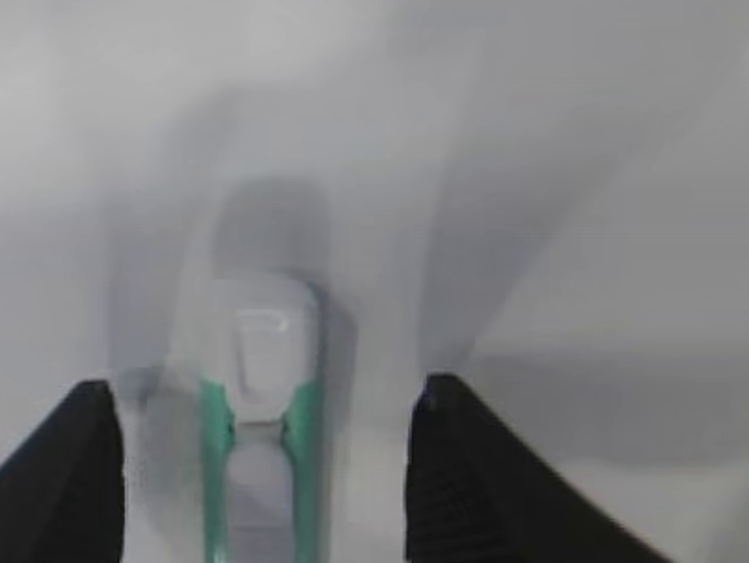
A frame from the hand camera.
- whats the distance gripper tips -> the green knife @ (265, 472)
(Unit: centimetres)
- about 0.9 cm
